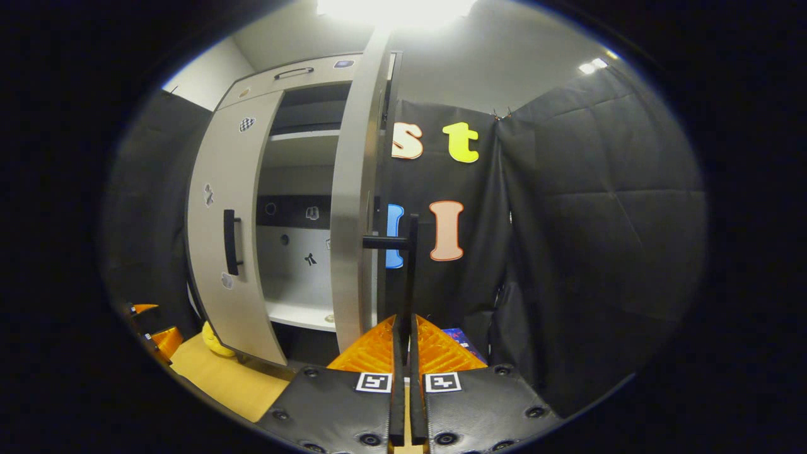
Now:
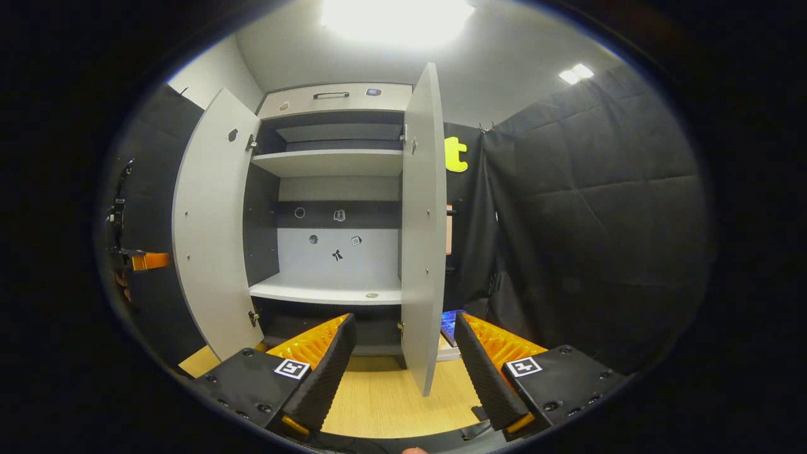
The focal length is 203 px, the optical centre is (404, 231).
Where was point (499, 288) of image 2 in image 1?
[507, 301]
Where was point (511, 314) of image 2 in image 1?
[516, 332]
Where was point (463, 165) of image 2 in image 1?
[472, 155]
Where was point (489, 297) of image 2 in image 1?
[494, 311]
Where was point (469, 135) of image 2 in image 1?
[481, 121]
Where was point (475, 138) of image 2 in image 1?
[489, 125]
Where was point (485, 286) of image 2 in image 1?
[490, 298]
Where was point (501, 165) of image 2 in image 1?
[519, 157]
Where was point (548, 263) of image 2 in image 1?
[567, 282]
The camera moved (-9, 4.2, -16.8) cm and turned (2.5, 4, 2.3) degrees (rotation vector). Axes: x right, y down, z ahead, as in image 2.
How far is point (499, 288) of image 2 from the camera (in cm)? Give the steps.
Match in image 1: (507, 301)
Lens distortion: too large to triangulate
Depth: about 103.1 cm
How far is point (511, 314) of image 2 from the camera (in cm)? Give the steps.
Match in image 1: (516, 332)
Lens distortion: too large to triangulate
Depth: about 90.4 cm
